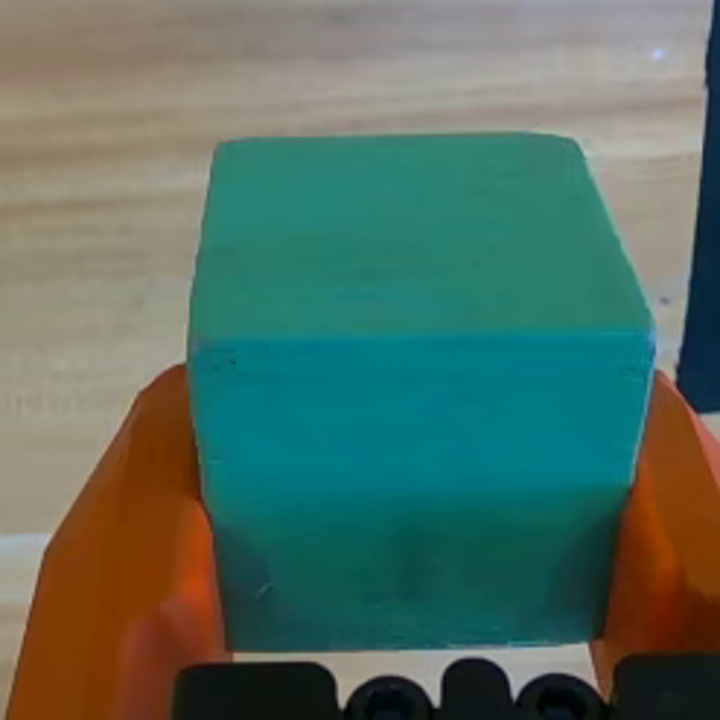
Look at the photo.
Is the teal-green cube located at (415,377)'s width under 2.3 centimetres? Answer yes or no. no
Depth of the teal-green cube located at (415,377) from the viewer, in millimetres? 100 millimetres
